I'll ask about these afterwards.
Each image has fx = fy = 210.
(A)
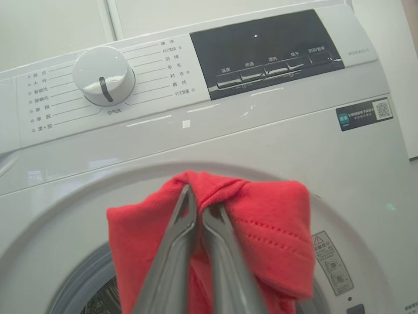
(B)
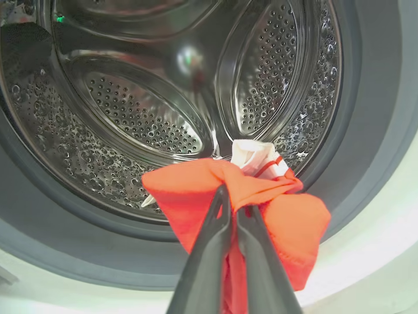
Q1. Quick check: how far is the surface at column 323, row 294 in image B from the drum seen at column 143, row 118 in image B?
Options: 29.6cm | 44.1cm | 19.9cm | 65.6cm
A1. 44.1cm

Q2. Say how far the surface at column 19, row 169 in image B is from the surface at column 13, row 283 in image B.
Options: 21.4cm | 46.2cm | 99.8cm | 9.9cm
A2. 9.9cm

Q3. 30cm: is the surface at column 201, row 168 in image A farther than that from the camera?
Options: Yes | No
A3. No

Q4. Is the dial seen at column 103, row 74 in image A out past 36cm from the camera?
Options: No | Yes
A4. No

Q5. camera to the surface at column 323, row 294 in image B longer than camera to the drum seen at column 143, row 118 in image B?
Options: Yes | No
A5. No

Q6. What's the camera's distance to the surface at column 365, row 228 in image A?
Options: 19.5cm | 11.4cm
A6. 19.5cm

